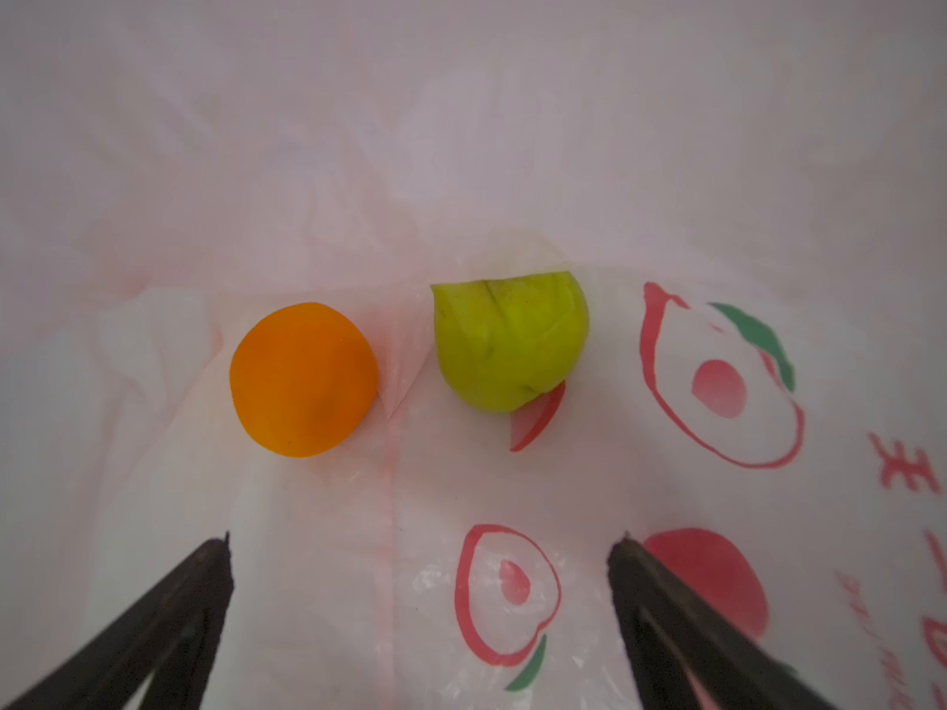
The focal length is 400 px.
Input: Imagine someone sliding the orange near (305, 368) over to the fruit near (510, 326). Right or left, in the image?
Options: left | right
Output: right
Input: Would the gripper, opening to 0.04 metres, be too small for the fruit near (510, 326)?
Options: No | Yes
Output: Yes
